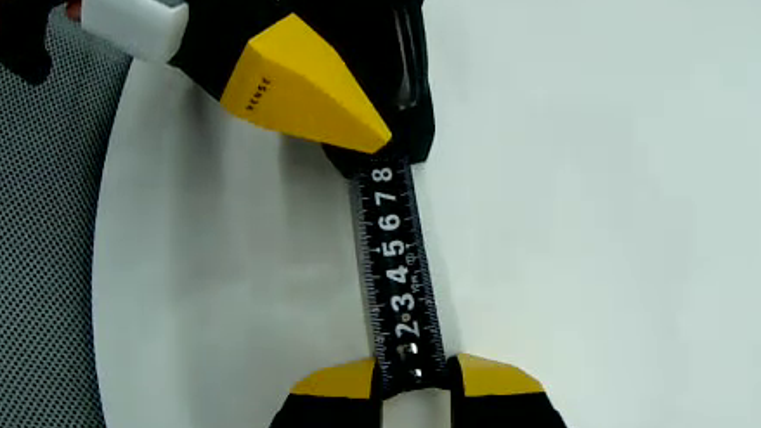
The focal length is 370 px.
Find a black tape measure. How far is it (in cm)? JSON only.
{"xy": [408, 347], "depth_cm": 11.3}
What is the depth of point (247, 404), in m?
0.119
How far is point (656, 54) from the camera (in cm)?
17.5
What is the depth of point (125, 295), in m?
0.137
